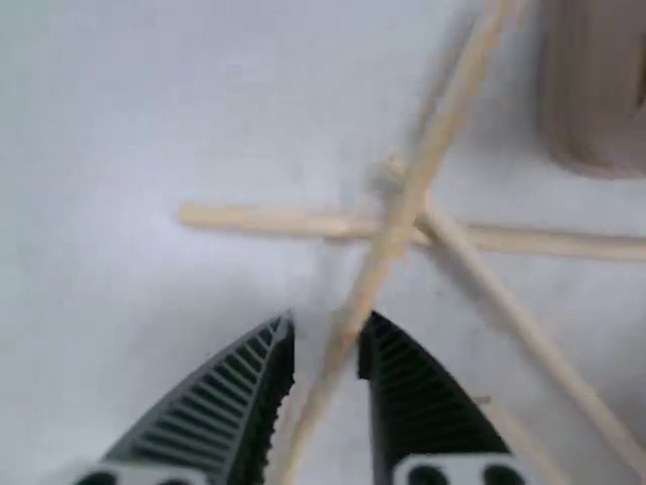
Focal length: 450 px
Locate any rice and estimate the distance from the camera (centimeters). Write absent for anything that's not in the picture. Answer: absent
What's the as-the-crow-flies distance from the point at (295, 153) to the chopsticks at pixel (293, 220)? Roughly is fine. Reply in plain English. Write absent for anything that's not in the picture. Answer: About 2 cm apart.
